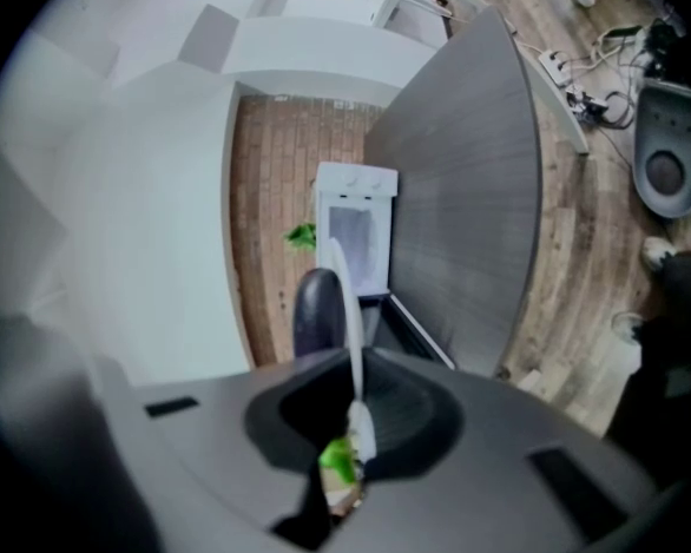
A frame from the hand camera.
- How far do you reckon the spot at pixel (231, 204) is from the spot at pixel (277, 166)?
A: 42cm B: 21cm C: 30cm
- C
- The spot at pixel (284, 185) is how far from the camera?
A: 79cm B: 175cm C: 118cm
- A
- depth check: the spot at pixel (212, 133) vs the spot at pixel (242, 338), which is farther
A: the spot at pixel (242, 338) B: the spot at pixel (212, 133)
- A
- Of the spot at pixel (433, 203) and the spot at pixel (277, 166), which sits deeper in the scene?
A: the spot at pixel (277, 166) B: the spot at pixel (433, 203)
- A
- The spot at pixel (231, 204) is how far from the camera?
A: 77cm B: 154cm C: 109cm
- A
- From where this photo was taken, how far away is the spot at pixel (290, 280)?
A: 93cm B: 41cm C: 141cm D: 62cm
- A
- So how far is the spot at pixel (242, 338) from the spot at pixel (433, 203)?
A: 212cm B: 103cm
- B
